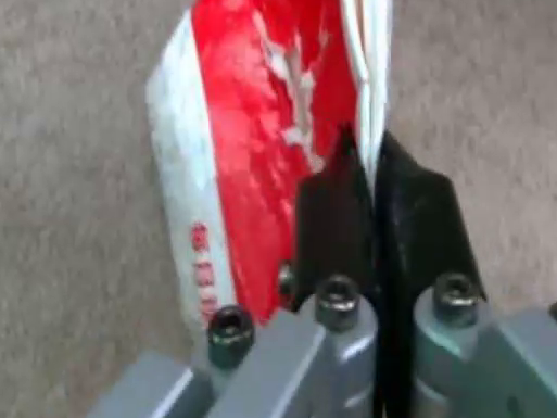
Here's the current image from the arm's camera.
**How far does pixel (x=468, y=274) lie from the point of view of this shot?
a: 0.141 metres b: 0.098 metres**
b: 0.098 metres

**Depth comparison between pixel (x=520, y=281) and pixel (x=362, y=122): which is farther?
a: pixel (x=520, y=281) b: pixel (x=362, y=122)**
a: pixel (x=520, y=281)

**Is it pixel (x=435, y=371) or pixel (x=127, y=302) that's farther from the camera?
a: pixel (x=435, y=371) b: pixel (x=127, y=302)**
b: pixel (x=127, y=302)

